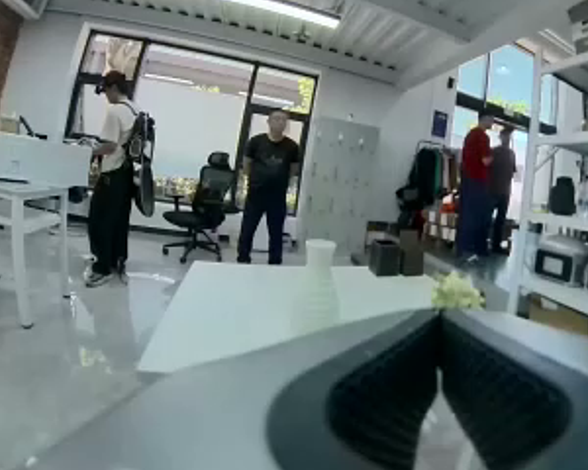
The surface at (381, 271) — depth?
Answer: 103.8 cm.
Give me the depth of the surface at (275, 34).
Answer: 373.3 cm.
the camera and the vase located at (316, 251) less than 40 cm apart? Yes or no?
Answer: No.
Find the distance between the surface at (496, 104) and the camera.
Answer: 453.3 cm.
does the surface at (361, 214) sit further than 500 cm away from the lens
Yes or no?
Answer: No.
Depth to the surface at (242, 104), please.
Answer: 429.6 cm.
